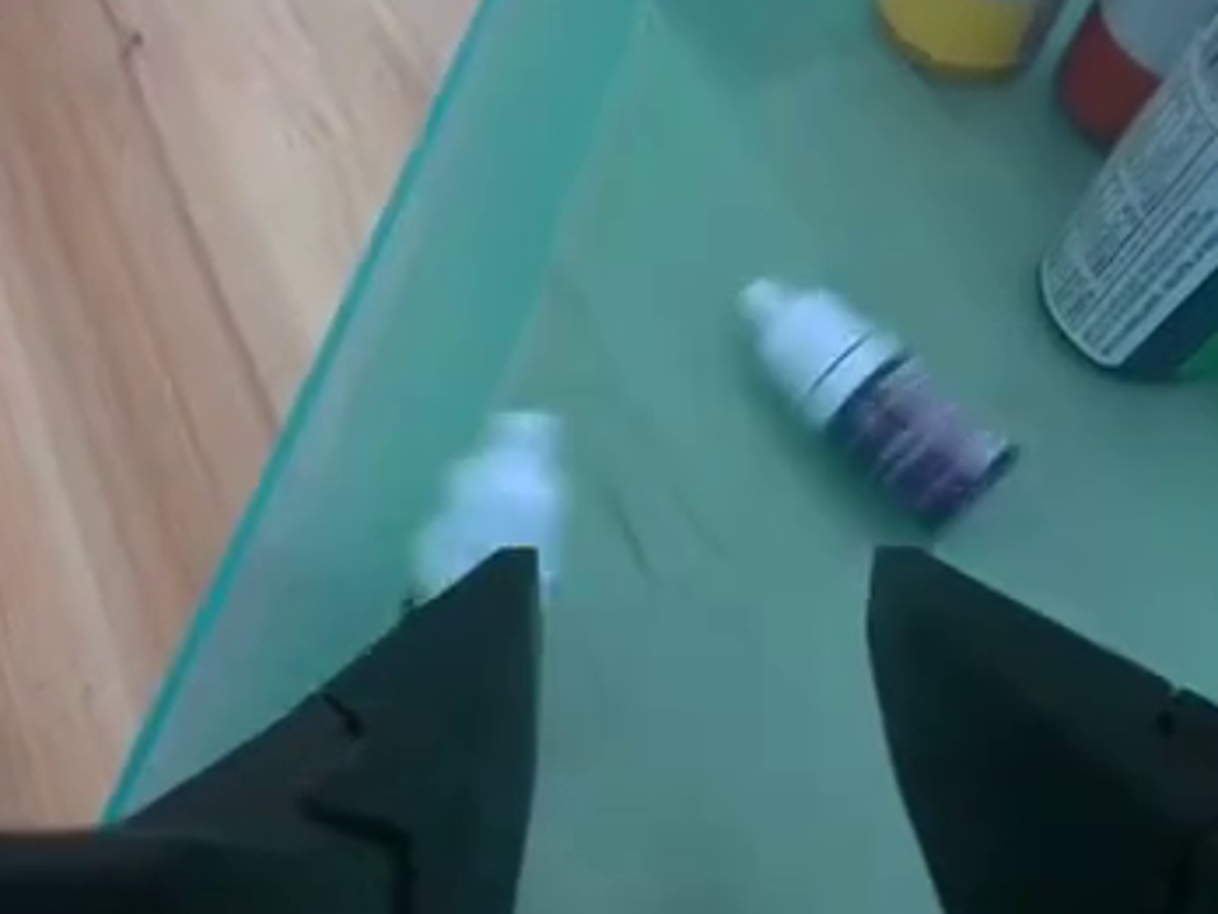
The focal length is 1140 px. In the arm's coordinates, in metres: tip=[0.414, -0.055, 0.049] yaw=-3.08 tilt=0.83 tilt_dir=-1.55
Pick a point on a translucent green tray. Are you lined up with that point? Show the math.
Translucent green tray: pixel (691, 141)
Spot straight below the gripper: (652, 715)
Gap right in the image ≈ 0.009 m
Gap up in the image ≈ 0.105 m
Image right, in the arm's axes = (cos(yaw), sin(yaw)) = (cos(-3.08), sin(-3.08)) = (-0.998, -0.062)
Image up, in the arm's axes = (-sin(yaw), cos(yaw)) = (0.062, -0.998)
Move = gap right × image right + gap up × image up = 0.009 × (-0.998, -0.062) + 0.105 × (0.062, -0.998) = (-0.002, -0.105) m
New position = tip + move = (0.414, -0.055) + (-0.002, -0.105) = (0.412, -0.160) m
Distance to move = √((-0.002)² + (-0.105)²) = 0.105 m
Lined up (within 0.02 m)? 0.105 ≥ 0.02, so no
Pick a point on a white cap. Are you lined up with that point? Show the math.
White cap: pixel (530, 492)
Spot straight below the gripper: (652, 715)
Gap right in the image ≈ -0.018 m
Gap up in the image ≈ 0.030 m
Image right, in the arm's axes = (cos(yaw), sin(yaw)) = (cos(-3.08), sin(-3.08)) = (-0.998, -0.062)
Image up, in the arm's axes = (-sin(yaw), cos(yaw)) = (0.062, -0.998)
Move = gap right × image right + gap up × image up = -0.018 × (-0.998, -0.062) + 0.030 × (0.062, -0.998) = (0.020, -0.029) m
New position = tip + move = (0.414, -0.055) + (0.020, -0.029) = (0.434, -0.084) m
Distance to move = √(0.020² + (-0.029)²) = 0.035 m
Lined up (within 0.02 m)? 0.035 ≥ 0.02, so no
